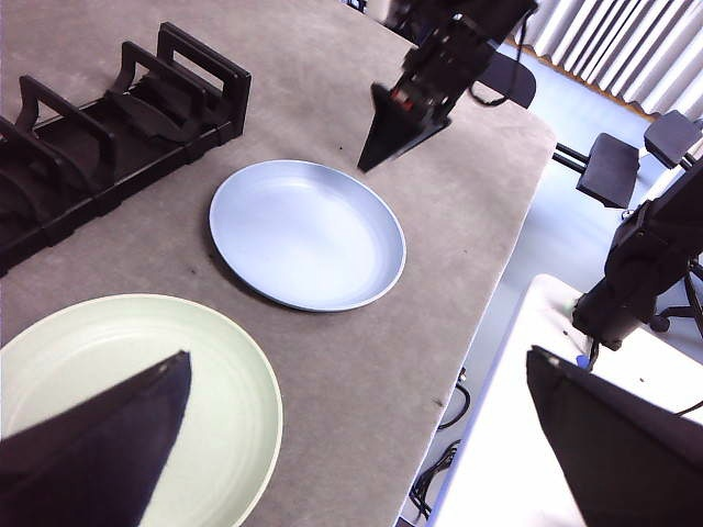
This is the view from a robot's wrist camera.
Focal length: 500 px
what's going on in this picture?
a gripper camera is looking down at a table with two plates and a black rack on it, with another robot arm reaching in and more equipment in the background.
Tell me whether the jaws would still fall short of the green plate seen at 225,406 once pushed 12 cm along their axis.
yep
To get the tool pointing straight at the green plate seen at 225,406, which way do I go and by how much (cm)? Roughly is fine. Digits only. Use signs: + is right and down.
-10, 16
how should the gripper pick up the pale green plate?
grip it gently by the rim and keep it level as it lifts.
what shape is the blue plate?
it's round with a low raised rim.
